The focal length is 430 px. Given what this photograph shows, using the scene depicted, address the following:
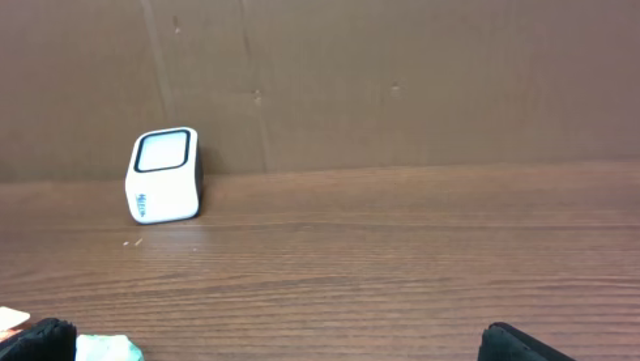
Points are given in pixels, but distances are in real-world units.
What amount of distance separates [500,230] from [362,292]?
17.2 centimetres

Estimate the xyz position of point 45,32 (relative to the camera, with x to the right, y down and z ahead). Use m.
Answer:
(-0.423, -0.229, 0.613)

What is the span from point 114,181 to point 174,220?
215mm

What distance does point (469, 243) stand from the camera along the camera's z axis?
442mm

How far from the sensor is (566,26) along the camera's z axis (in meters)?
0.524

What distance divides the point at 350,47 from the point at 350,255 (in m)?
0.278

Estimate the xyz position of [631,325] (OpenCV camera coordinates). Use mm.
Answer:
(228, 107, 332)

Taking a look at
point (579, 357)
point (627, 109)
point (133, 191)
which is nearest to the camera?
point (579, 357)

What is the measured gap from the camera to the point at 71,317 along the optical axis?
0.377 metres

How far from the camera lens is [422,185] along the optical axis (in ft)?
1.861

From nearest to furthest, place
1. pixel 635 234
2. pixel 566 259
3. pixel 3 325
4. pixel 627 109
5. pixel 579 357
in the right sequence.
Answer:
pixel 579 357 < pixel 3 325 < pixel 566 259 < pixel 635 234 < pixel 627 109

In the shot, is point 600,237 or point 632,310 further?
point 600,237

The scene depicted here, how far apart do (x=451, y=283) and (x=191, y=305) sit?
0.778ft

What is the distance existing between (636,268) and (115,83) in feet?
2.207

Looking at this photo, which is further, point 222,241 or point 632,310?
point 222,241

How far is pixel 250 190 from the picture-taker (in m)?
0.599

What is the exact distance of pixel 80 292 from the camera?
0.410 m

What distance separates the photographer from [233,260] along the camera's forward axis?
44.4cm

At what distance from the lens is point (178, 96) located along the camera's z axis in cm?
62.0

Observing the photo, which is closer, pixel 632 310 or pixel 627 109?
pixel 632 310

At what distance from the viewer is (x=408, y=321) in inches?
13.78

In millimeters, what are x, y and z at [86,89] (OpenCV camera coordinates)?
(-370, -145, 640)

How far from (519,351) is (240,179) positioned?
0.575m
